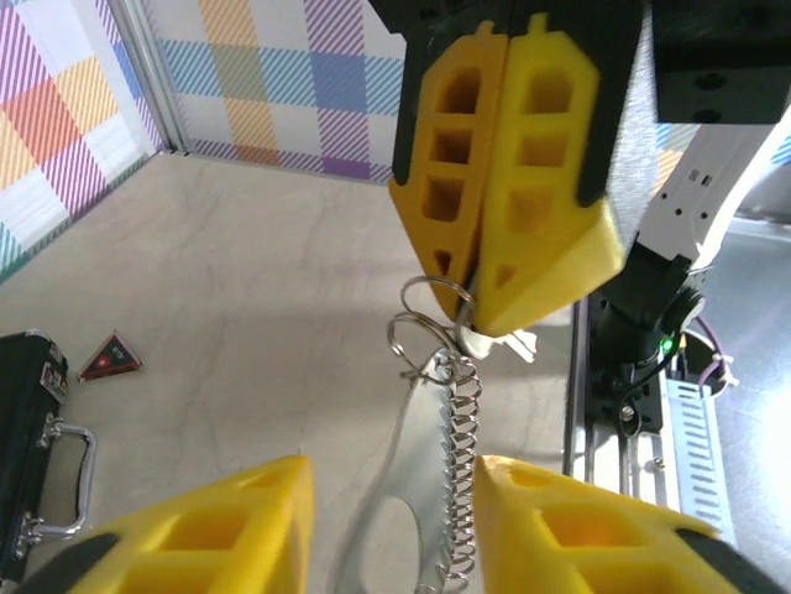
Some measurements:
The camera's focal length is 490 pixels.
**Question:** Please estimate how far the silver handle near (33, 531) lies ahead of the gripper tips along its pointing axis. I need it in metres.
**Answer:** 0.20

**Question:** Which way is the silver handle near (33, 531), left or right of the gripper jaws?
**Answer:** left

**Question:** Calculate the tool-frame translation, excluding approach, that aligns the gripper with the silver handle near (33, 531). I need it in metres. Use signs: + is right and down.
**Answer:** [-0.28, 0.26]

